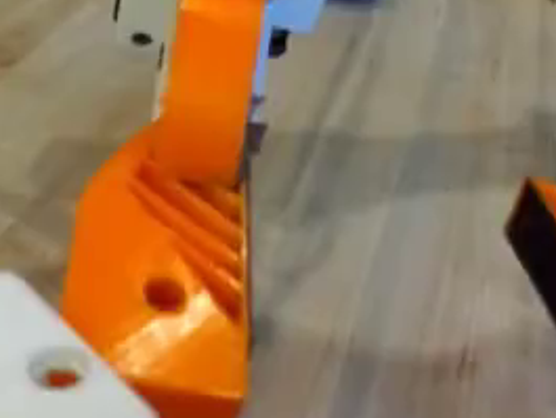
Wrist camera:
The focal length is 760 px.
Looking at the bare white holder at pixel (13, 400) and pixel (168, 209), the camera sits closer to the bare white holder at pixel (13, 400).
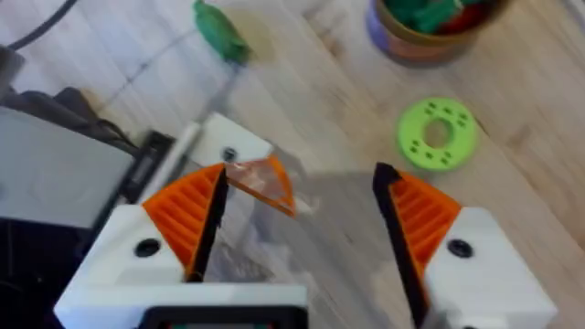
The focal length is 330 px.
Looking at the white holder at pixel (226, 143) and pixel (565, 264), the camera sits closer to the white holder at pixel (226, 143).
